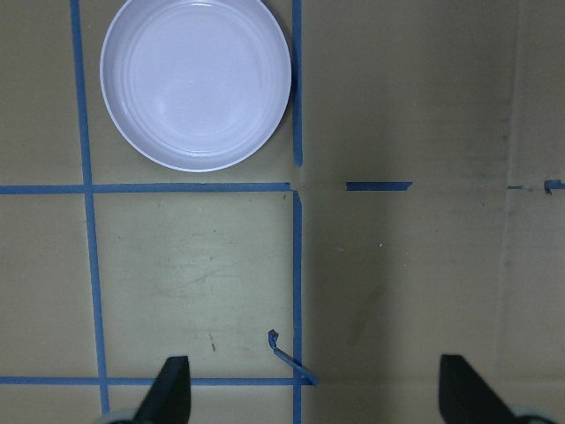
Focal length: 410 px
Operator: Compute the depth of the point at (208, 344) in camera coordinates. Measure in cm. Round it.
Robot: 50 cm
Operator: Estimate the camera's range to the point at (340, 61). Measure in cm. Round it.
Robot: 44 cm
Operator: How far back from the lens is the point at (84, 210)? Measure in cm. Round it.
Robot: 47 cm
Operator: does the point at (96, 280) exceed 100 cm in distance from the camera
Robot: nope
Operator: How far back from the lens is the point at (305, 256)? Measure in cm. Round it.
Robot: 48 cm
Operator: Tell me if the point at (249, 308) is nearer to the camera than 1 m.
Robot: yep
